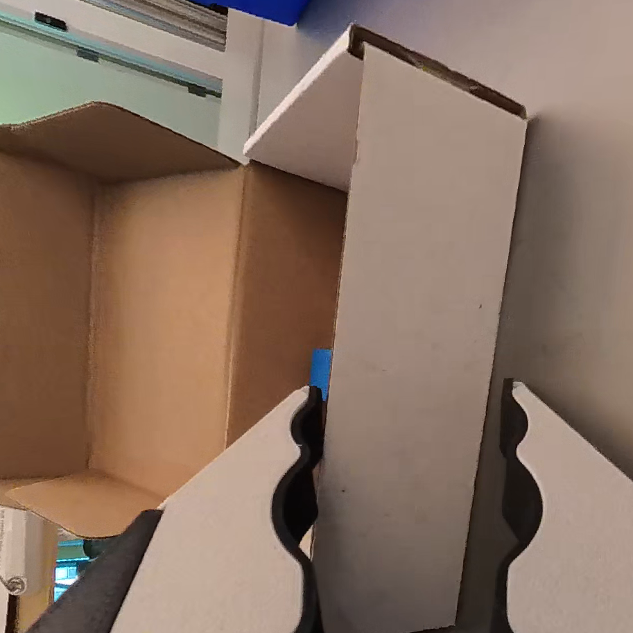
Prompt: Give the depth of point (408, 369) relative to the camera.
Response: ~143 mm

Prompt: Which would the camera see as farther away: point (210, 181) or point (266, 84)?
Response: Point (266, 84)

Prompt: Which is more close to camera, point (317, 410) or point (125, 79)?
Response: Point (317, 410)

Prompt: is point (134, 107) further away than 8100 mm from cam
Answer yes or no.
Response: No

